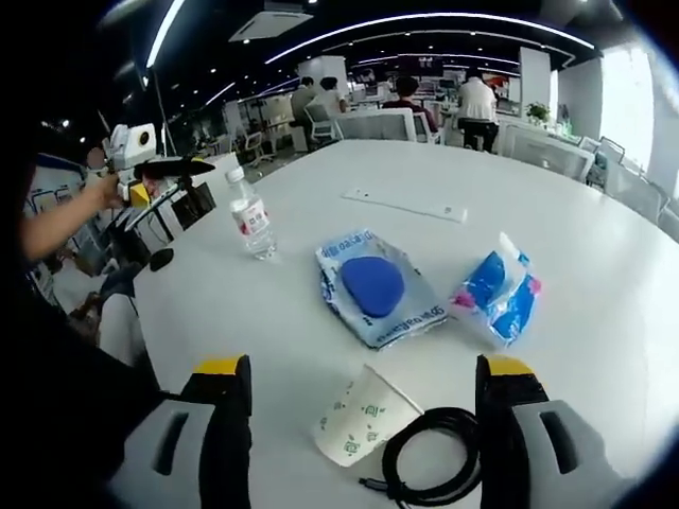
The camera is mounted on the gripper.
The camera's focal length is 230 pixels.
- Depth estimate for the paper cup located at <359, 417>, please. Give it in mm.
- 140 millimeters.
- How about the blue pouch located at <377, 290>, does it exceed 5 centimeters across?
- Yep.
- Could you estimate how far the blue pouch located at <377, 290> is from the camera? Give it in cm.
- 30 centimeters.
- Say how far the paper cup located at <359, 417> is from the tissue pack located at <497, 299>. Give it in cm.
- 19 centimeters.
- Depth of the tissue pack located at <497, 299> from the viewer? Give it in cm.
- 22 centimeters.
